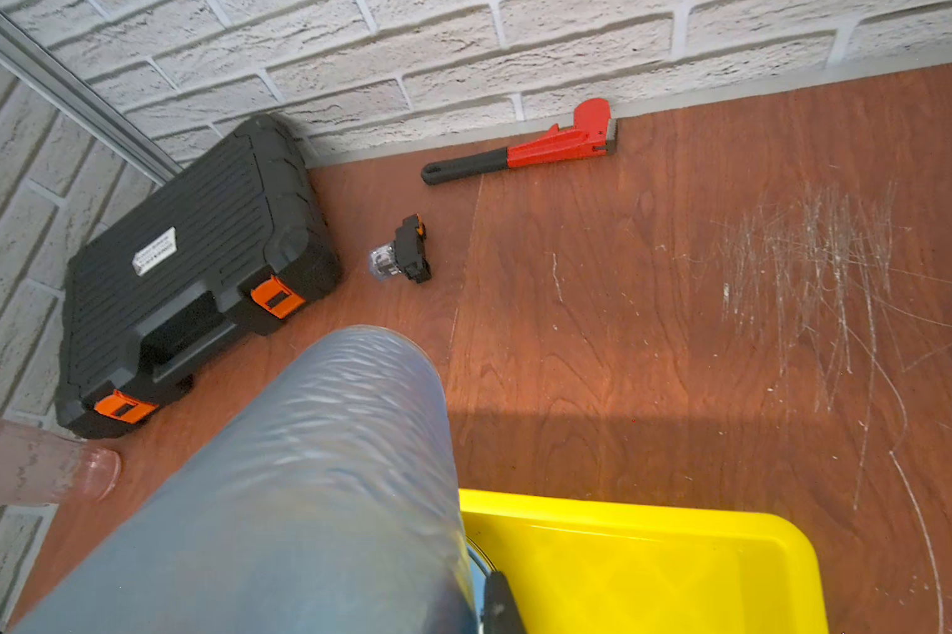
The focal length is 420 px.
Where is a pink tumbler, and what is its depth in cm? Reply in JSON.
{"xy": [20, 458], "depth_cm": 43.5}
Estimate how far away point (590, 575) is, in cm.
30.9
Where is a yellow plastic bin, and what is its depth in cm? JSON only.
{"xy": [643, 510], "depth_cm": 22.9}
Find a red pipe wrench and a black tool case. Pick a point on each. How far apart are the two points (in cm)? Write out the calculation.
Red pipe wrench: at (532, 146), depth ~ 46.3 cm
Black tool case: at (188, 277), depth ~ 48.6 cm
Offset across the image ~ 41.4 cm
Depth offset = 48.6 - 46.3 = 2.3 cm
Distance = sqrt(offset across the image**2 + depth offset**2) = sqrt(41.4**2 + 2.3**2) = 41.5 cm
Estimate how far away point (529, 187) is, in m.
0.46
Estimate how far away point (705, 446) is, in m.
0.32
